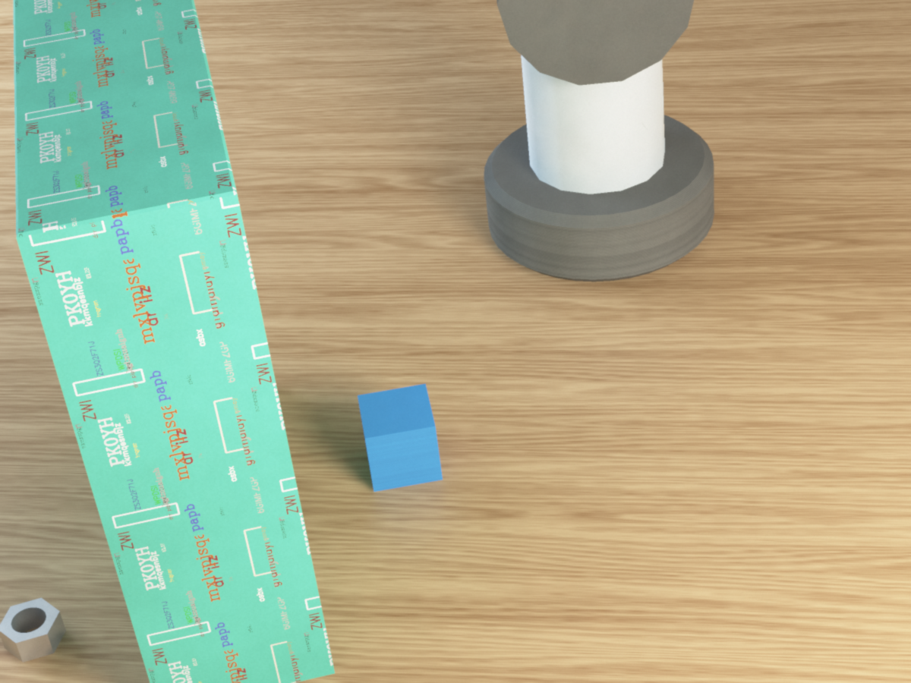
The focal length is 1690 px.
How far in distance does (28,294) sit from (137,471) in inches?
11.93

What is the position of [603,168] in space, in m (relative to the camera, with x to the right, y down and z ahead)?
(0.065, -0.076, 0.739)

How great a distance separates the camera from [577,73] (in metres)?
0.70

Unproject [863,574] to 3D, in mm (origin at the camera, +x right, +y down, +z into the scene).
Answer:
(143, 82, 594)

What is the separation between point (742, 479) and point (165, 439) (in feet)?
0.78

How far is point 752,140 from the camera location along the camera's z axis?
0.84 m

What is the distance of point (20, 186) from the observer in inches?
18.84

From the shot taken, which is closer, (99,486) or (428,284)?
(99,486)

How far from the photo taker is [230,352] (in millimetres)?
494

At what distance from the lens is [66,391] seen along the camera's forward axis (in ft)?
1.61

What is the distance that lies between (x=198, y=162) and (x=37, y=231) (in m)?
0.05

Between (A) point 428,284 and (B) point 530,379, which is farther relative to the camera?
(A) point 428,284

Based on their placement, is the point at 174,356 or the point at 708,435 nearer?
the point at 174,356

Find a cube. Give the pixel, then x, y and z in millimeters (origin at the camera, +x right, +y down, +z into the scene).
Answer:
(400, 437), at (-21, 36, 641)

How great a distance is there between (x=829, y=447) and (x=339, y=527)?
190 millimetres

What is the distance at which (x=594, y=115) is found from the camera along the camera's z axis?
2.374 ft

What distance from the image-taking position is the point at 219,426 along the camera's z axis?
20.03 inches

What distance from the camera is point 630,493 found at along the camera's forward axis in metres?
0.64
